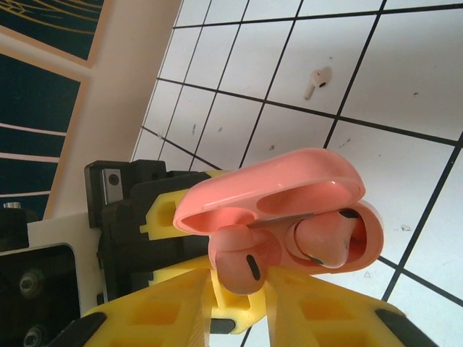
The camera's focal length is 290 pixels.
To centre the tile located at <407, 87> in the frame, would a right or left pan of the camera help? Format: JSON
Answer: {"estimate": "right"}
If the photo were rotated 180 degrees, which side of the beige earbud located at <320, 76> would the tile located at <407, 87> be on, left or right? Format: JSON
Answer: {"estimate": "left"}
If the beige earbud located at <320, 76> switched sides relative to the gripper, would it end up on the camera's right? Format: JSON
Answer: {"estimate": "no"}
